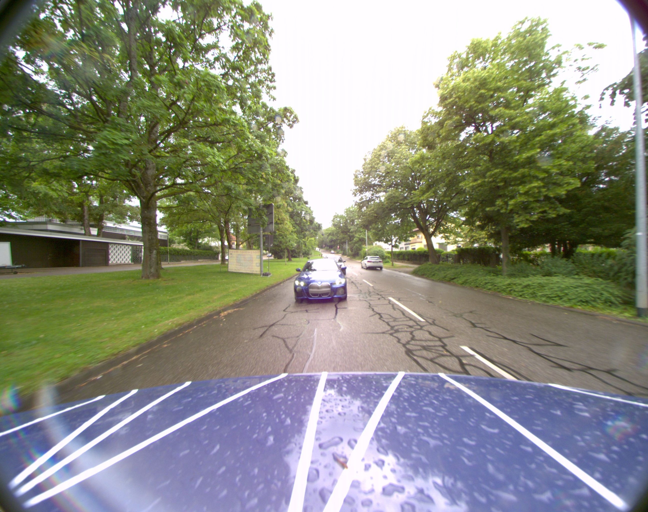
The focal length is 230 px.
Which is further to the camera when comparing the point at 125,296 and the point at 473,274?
the point at 473,274

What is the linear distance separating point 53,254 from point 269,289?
1090 inches

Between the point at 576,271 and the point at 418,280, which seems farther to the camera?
the point at 418,280

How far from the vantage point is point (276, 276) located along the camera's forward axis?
54.4 ft

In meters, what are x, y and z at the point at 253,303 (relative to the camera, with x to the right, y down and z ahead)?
(-2.79, 1.75, 8.88)

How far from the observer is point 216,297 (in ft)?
29.5

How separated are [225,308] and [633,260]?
37.8ft

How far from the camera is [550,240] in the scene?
12490 millimetres

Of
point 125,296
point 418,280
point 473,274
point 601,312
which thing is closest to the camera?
point 601,312

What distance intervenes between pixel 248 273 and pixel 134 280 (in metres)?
6.64

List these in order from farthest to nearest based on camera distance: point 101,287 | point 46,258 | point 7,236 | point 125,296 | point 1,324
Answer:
1. point 46,258
2. point 7,236
3. point 101,287
4. point 125,296
5. point 1,324

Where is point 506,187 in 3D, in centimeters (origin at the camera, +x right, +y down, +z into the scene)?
(730, -286, 918)

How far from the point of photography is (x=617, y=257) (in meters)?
6.30

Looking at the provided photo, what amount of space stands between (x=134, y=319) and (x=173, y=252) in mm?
39830

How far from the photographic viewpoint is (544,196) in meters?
7.92

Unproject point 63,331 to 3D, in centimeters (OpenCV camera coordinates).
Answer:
(-587, 164, 511)

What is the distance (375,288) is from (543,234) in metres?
9.41

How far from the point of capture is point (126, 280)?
38.6ft

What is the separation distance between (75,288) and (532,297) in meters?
17.3

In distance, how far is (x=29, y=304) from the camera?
266 inches

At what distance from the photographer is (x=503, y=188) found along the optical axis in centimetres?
924

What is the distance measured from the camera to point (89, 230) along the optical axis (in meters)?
28.5

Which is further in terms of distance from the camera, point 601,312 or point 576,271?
point 576,271
